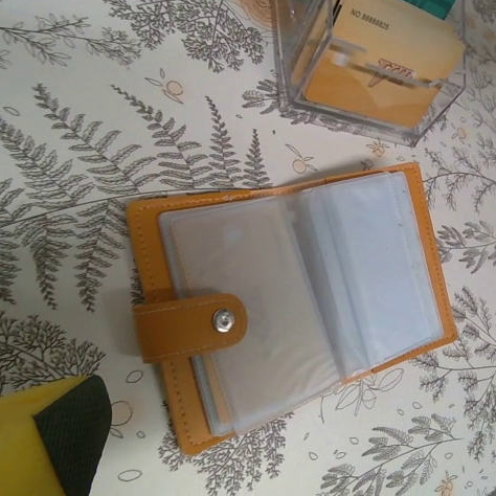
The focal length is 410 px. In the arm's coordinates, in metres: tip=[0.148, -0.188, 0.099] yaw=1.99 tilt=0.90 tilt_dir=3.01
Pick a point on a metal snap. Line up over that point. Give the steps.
Metal snap: at (223, 318)
Going straight down, the gripper lands at: (191, 382)
Offset right in the picture ≈ 0.007 m
Offset up in the picture ≈ 0.024 m
Picture right, in the arm's axes = (cos(yaw), sin(yaw)) = (cos(1.99), sin(1.99)) = (-0.407, 0.913)
Picture up, in the arm's axes = (-sin(yaw), cos(yaw)) = (-0.913, -0.407)
Move = offset right × picture right + offset up × picture up = 0.007 × (-0.407, 0.913) + 0.024 × (-0.913, -0.407) = (-0.025, -0.003) m
New position = tip + move = (0.148, -0.188) + (-0.025, -0.003) = (0.123, -0.191) m
Length of the move = √((-0.025)² + (-0.003)²) = 0.025 m
Already lined up (within 0.02 m)? 0.025 ≥ 0.02, so no
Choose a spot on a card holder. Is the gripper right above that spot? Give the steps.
Card holder: at (330, 263)
Going straight down, the gripper lands at: (191, 382)
Offset right in the picture ≈ 0.064 m
Offset up in the picture ≈ 0.053 m
Picture right, in the arm's axes = (cos(yaw), sin(yaw)) = (cos(1.99), sin(1.99)) = (-0.407, 0.913)
Picture up, in the arm's axes = (-sin(yaw), cos(yaw)) = (-0.913, -0.407)
Move = offset right × picture right + offset up × picture up = 0.064 × (-0.407, 0.913) + 0.053 × (-0.913, -0.407) = (-0.074, 0.037) m
New position = tip + move = (0.148, -0.188) + (-0.074, 0.037) = (0.074, -0.151) m
Length of the move = √((-0.074)² + 0.037²) = 0.083 m
Lined up (within 0.02 m)? 0.083 ≥ 0.02, so no
